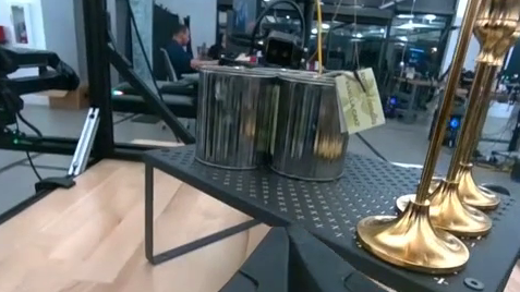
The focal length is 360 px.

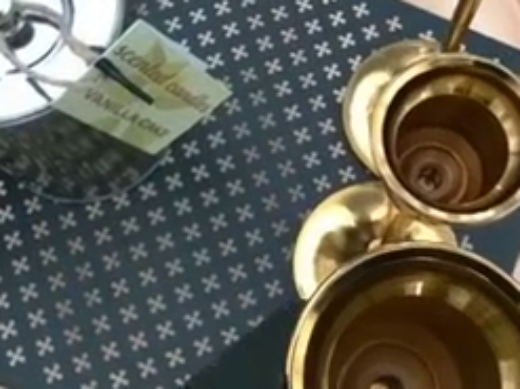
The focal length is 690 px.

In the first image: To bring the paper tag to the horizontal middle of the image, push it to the left.
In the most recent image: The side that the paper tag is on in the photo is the left.
